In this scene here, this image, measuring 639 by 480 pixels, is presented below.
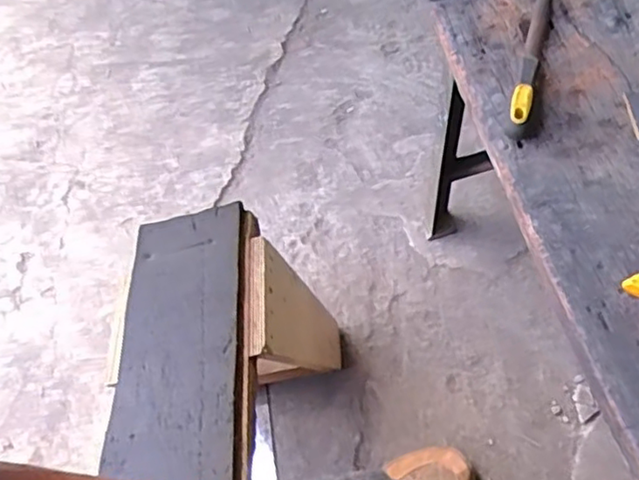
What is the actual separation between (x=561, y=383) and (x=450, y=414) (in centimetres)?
16.4

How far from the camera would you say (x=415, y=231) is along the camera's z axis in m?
1.034

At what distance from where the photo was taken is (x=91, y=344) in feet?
3.539

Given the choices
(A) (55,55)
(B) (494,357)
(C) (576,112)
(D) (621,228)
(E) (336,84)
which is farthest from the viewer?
(A) (55,55)

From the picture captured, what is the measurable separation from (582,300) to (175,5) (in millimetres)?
1282

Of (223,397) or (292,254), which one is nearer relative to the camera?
(223,397)

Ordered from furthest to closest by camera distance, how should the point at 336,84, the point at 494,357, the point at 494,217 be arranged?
1. the point at 336,84
2. the point at 494,217
3. the point at 494,357

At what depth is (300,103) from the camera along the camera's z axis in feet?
4.149

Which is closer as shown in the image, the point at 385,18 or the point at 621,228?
the point at 621,228

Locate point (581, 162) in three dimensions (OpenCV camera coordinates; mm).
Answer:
(256, -75, 570)

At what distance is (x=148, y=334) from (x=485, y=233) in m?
0.549

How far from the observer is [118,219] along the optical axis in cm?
120.5

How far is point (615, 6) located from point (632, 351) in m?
0.421

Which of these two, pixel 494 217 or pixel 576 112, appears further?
pixel 494 217

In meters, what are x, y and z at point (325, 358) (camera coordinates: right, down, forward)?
(0.011, 0.161, 0.877)

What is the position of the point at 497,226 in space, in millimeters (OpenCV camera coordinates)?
(295, -21, 997)

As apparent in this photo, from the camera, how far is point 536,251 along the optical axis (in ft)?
1.773

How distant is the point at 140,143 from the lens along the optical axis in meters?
1.278

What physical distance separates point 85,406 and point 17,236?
1.253 ft

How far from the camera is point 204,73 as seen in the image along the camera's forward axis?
4.440ft

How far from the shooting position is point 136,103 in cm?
134.3

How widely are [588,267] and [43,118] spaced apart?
1.216 metres

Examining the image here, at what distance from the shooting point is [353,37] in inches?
52.23
